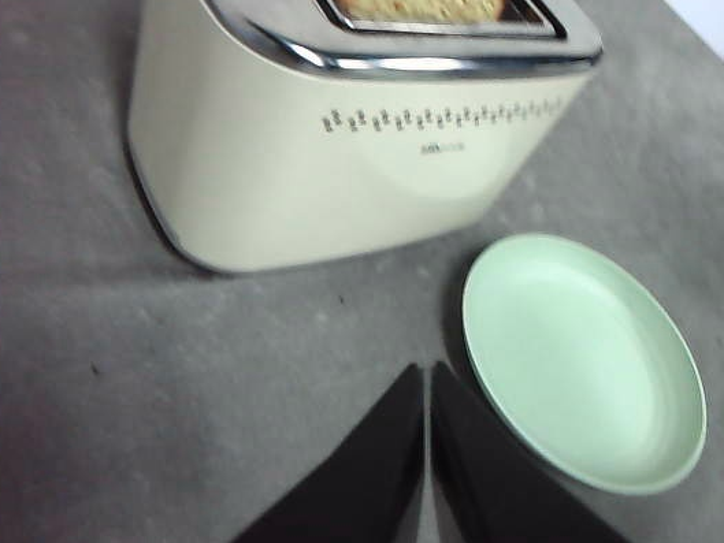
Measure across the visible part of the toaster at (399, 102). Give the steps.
Actual size ≈ 26.1 cm
Edge pixels: (133, 74), (557, 119)
Size in the image = √((557 − 133)² + (119 − 74)²) = 426 px
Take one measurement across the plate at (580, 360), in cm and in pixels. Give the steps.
Actual size ≈ 20.3 cm
Edge pixels: (476, 257), (690, 471)
Size in the image = √((690 − 476)² + (471 − 257)²) = 303 px
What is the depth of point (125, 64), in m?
0.467
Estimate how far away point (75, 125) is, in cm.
41.4
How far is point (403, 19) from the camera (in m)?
0.320
